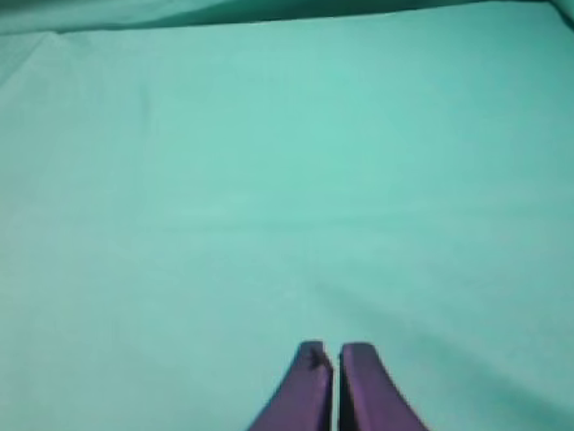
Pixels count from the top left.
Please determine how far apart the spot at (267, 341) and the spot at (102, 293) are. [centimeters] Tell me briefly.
Straight-line distance, the spot at (267, 341) to the spot at (102, 293): 10cm.
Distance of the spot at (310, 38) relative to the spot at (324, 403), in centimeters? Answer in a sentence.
The spot at (324, 403) and the spot at (310, 38) sit about 55cm from each other.
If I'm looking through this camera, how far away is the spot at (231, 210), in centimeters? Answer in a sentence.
The spot at (231, 210) lies at roughly 40cm from the camera.
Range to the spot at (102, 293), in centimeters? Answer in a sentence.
The spot at (102, 293) is at a depth of 35cm.
